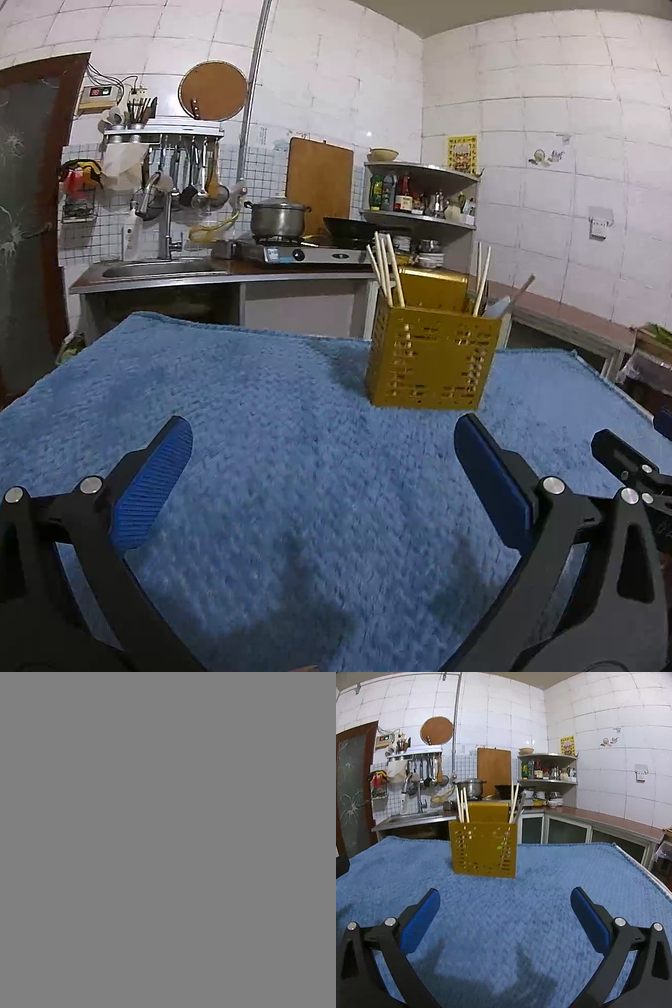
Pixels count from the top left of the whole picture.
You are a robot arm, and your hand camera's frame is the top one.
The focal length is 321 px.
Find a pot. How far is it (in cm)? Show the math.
Pixel: (277, 220)
Opposite edges: (250, 219), (304, 221)
Apparent span = sqrt((304 - 250)**2 + (221 - 219)**2) = 54 px
Physical span ~ 23.5 cm
Distance from the camera = focal length * physical span / apparent span = 321 * 23.5 / 54 = 139.7 cm
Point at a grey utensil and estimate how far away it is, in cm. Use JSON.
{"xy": [498, 307], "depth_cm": 35.9}
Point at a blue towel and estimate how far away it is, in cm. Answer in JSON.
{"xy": [244, 423], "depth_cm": 32.8}
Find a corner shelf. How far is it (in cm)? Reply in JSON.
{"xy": [419, 191], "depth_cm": 185.7}
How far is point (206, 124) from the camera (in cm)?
126.7
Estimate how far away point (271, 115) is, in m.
1.448
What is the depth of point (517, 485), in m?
0.065
